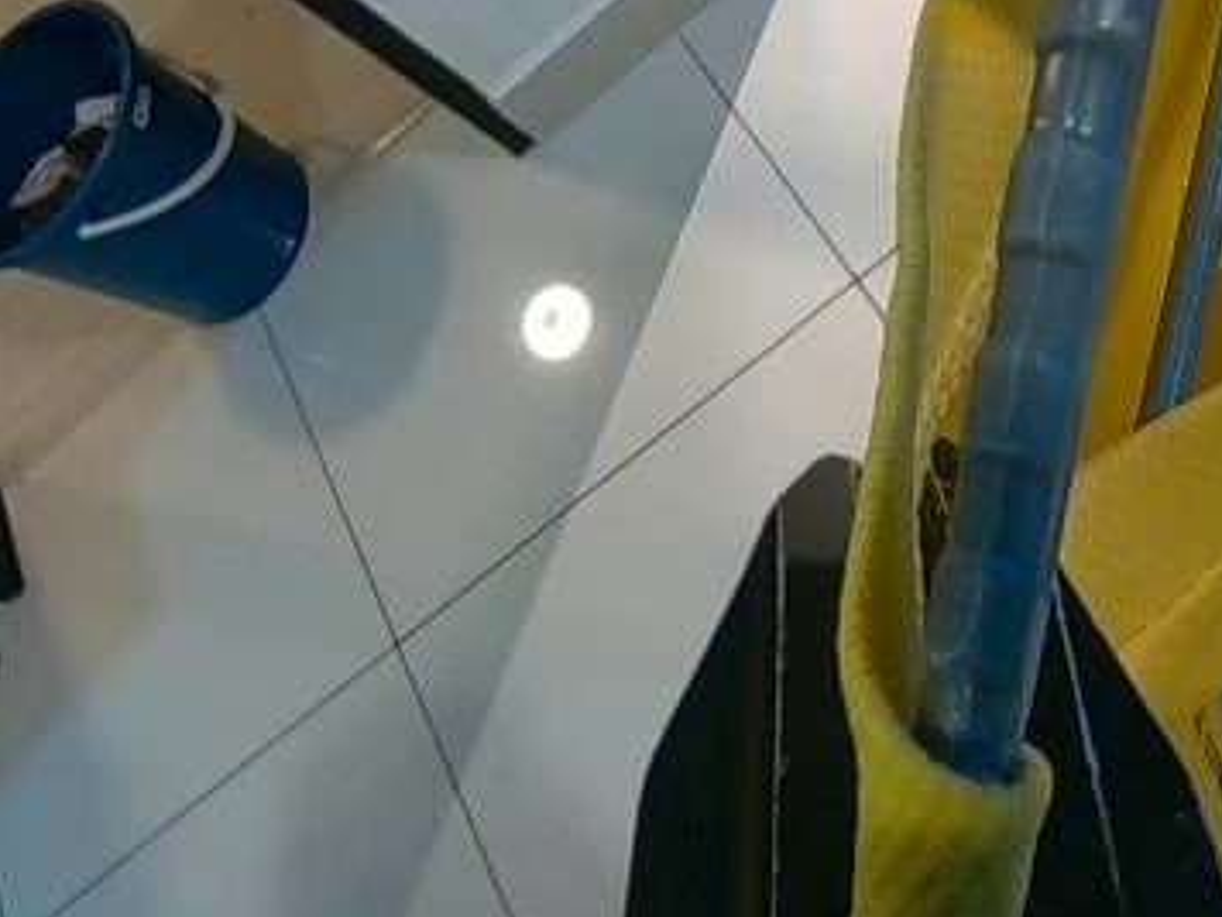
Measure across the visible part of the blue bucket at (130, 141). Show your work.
Physical size: about 22.3 cm
Edge pixels: (95, 286), (151, 56)
Apparent size = sqrt((151 - 95)^2 + (286 - 56)^2) = 237 px
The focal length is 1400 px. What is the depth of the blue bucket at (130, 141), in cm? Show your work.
Distance = focal length * physical size / apparent size = 1400 * 22.3 / 237 = 131.7 cm
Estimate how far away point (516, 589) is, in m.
1.24
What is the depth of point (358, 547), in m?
1.32
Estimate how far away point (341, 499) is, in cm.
134.2
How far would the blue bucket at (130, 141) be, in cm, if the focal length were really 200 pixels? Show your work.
Distance = focal length * physical size / apparent size = 200 * 22.3 / 237 = 18.8 cm
